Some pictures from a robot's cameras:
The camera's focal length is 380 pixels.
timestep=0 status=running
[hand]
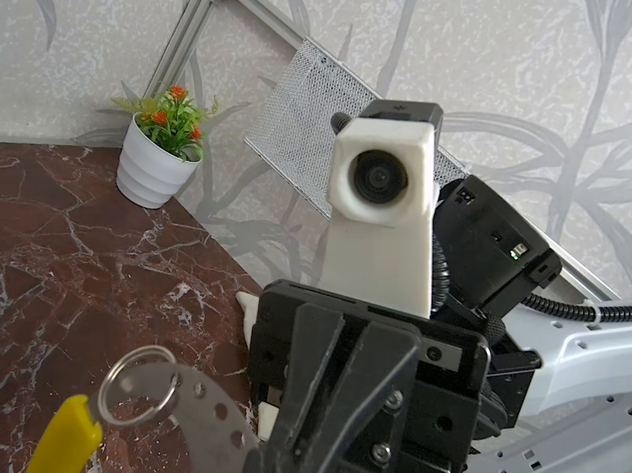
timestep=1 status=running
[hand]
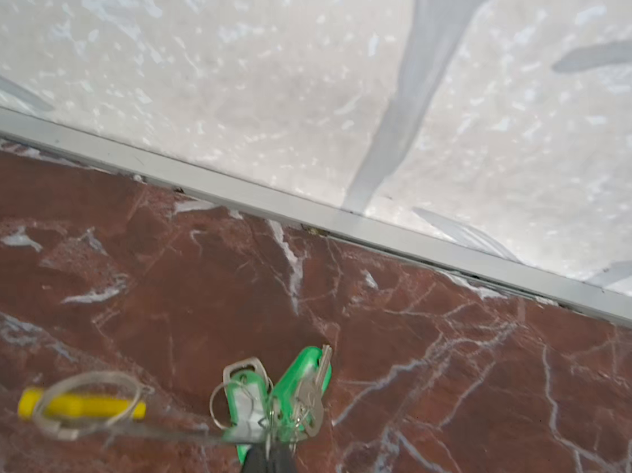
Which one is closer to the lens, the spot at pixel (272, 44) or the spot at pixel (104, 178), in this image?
The spot at pixel (272, 44).
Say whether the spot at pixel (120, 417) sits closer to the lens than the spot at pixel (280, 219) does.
Yes.
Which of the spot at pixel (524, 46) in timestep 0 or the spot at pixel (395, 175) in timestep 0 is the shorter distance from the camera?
The spot at pixel (395, 175) in timestep 0.
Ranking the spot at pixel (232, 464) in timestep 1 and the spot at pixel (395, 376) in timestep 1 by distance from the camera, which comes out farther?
The spot at pixel (395, 376) in timestep 1.
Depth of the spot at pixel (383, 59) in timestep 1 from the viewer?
0.22 metres.
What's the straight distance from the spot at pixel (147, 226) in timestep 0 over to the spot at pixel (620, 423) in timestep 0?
0.63 metres.
